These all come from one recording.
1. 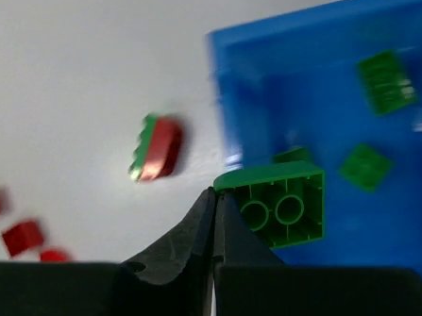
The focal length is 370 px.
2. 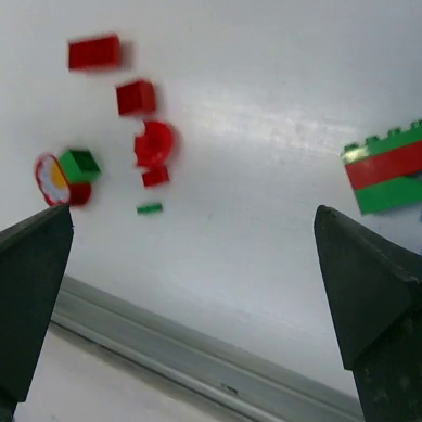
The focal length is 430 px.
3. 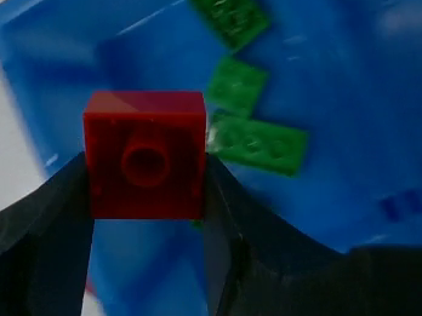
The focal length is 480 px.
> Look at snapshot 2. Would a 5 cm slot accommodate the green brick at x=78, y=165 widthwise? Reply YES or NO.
YES
